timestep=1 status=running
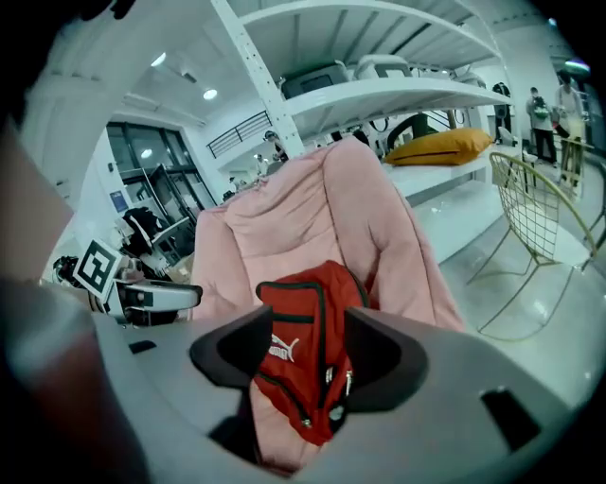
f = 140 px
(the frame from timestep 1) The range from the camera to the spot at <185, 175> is 3.797 meters.
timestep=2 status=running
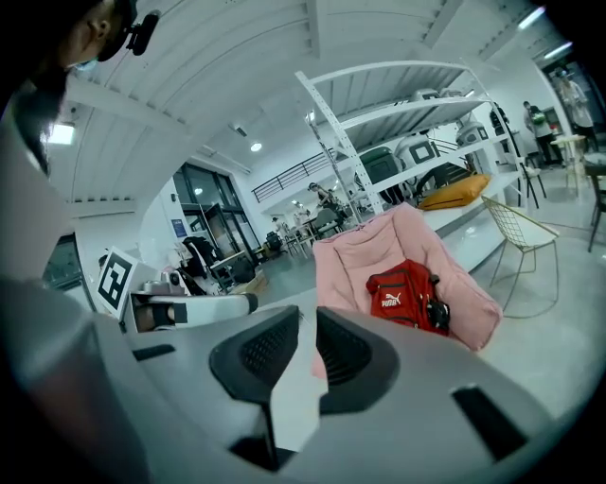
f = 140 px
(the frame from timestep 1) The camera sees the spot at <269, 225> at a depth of 0.407 meters.
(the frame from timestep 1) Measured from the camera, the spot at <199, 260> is 0.402 meters away.
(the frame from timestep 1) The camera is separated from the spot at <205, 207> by 4.549 meters.
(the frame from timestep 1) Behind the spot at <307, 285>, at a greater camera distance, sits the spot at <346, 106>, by 0.123 meters.
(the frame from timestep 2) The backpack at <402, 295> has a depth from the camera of 0.479 meters.
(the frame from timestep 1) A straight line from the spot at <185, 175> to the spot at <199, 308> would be 5.713 meters long.
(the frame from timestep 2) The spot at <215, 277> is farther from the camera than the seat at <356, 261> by 2.006 meters.
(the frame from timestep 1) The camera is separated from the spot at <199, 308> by 0.347 meters.
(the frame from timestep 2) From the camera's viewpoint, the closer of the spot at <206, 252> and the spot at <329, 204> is the spot at <206, 252>.
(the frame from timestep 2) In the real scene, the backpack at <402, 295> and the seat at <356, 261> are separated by 0.319 meters, point to point.
